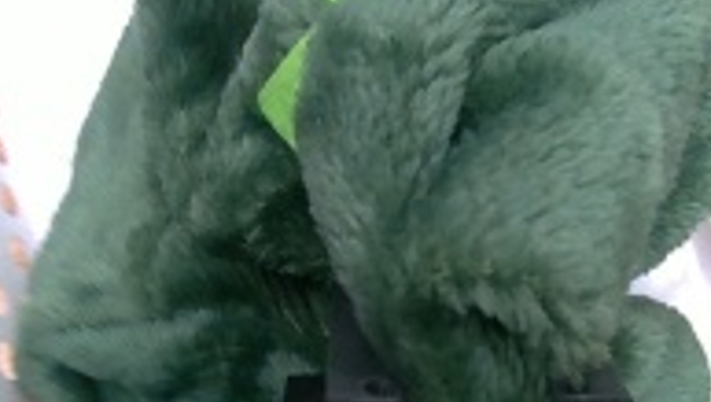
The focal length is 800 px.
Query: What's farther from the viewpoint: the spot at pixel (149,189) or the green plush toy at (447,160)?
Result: the spot at pixel (149,189)
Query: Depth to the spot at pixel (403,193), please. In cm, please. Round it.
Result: approximately 8 cm
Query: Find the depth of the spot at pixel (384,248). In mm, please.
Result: approximately 80 mm
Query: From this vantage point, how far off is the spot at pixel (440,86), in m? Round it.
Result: approximately 0.08 m
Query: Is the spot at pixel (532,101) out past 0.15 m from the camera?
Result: no
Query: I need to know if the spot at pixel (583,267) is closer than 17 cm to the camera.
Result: yes
